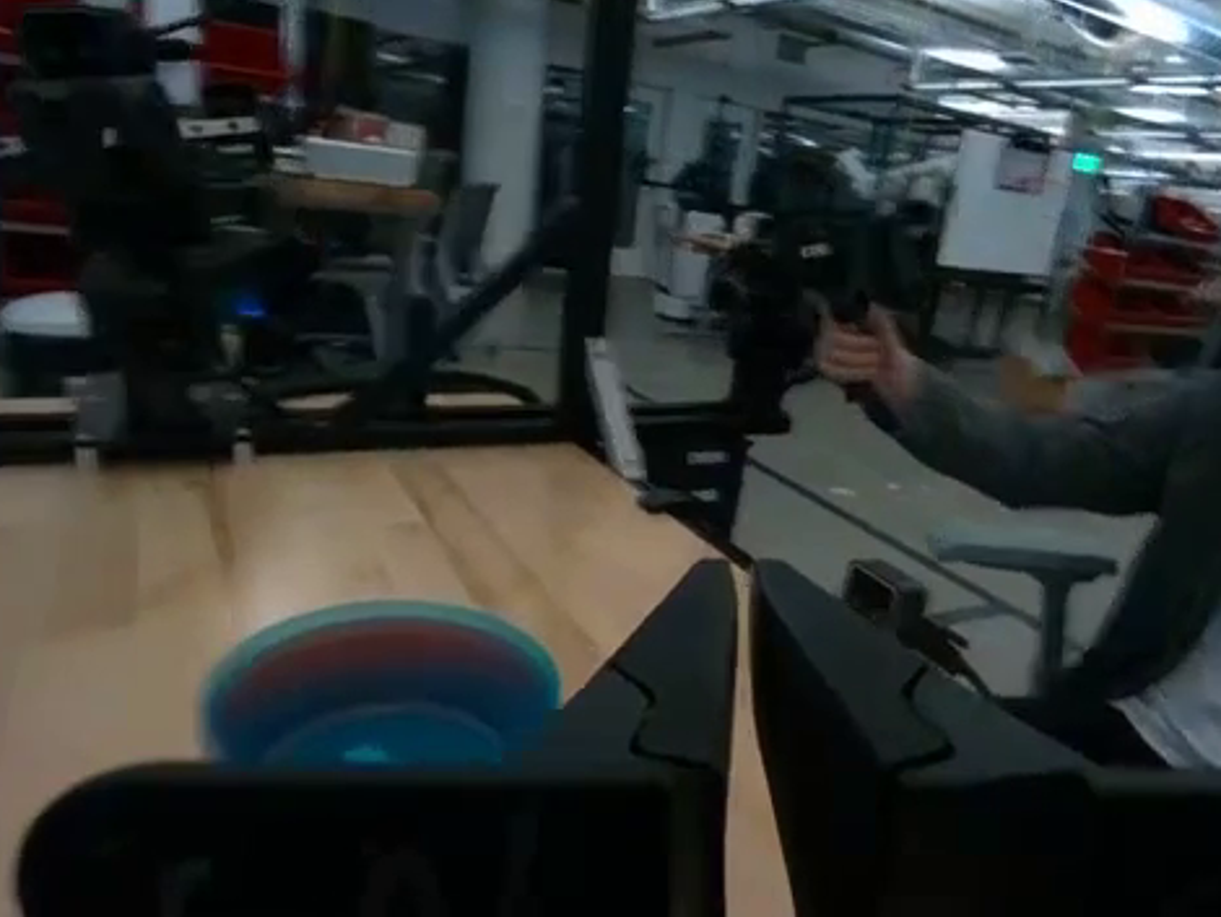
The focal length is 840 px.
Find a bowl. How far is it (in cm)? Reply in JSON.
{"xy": [375, 684], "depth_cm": 33.1}
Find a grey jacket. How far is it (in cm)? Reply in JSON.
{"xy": [1214, 448], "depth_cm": 83.9}
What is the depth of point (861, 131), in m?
5.357
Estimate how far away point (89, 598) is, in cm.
46.1
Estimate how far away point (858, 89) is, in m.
5.312
